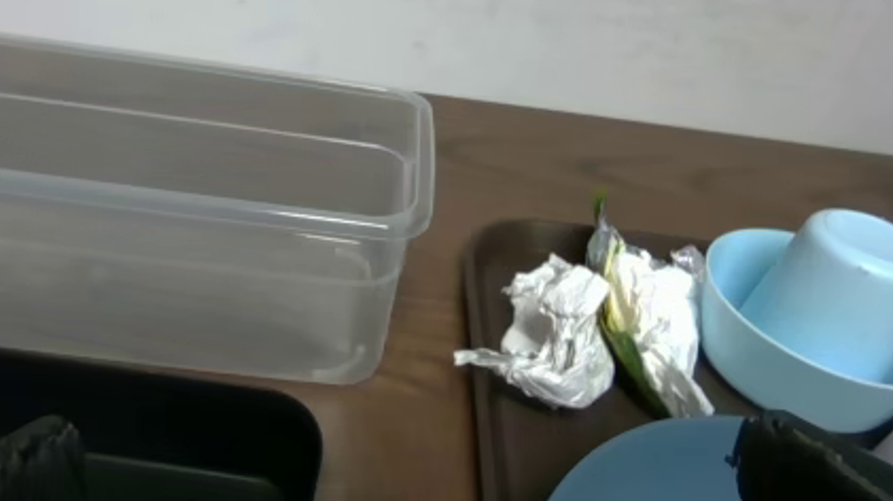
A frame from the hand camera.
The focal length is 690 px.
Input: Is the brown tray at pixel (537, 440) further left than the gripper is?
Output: no
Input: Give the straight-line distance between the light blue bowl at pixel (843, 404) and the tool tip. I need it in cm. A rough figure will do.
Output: 29
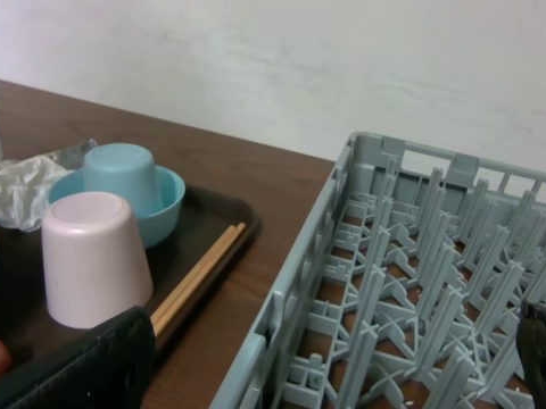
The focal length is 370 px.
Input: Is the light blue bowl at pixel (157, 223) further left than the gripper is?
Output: yes
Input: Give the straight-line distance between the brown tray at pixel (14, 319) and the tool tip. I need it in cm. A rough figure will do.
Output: 29
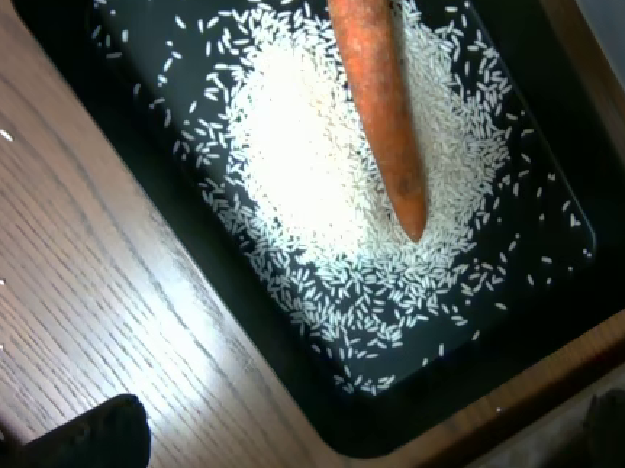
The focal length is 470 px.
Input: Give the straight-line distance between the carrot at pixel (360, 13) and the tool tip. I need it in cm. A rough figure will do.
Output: 18
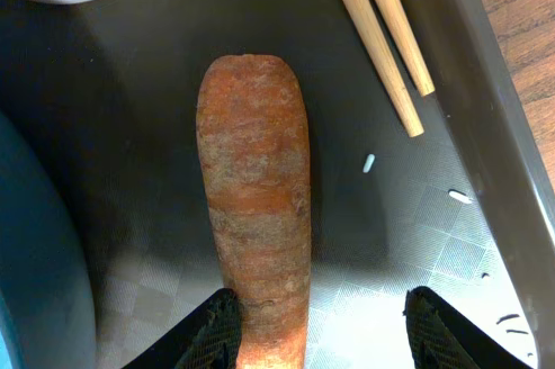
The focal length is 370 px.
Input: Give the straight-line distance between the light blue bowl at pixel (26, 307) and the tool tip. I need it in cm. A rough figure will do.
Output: 6
